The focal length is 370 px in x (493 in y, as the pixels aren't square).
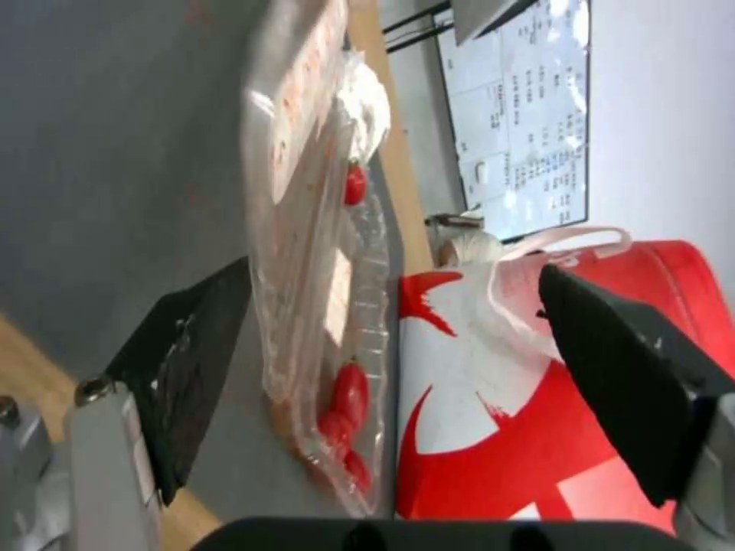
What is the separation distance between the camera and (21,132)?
9.7cm

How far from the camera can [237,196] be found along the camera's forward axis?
18.4cm

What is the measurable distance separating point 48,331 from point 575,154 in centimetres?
343.8

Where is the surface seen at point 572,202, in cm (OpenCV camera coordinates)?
(176.1, -46.3, 317.4)

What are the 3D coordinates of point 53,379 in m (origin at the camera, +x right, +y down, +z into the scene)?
(-0.082, 0.021, 0.097)

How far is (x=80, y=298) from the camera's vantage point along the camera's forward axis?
105 millimetres

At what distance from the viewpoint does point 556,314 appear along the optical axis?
11.3cm

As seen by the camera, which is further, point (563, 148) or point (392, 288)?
point (563, 148)

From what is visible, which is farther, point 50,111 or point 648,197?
point 648,197

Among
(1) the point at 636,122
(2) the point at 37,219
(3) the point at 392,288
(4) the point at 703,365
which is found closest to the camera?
(4) the point at 703,365

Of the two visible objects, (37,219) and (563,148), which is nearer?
(37,219)

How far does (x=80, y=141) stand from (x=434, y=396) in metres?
0.318

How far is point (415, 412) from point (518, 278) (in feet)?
0.455

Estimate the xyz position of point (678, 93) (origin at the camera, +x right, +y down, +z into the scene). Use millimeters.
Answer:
(2073, -898, 2450)

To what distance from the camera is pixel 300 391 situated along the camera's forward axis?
0.164 meters

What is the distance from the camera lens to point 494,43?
2.885m

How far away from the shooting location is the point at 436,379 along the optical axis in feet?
1.220

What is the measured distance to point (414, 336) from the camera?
1.392 feet

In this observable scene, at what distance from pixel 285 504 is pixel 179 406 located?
0.421ft

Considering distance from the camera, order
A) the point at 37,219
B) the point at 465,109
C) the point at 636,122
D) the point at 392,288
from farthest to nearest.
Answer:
the point at 465,109, the point at 636,122, the point at 392,288, the point at 37,219

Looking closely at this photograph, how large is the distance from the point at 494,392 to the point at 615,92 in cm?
294.4

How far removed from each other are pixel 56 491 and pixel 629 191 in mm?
3546

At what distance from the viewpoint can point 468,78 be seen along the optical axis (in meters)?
3.131
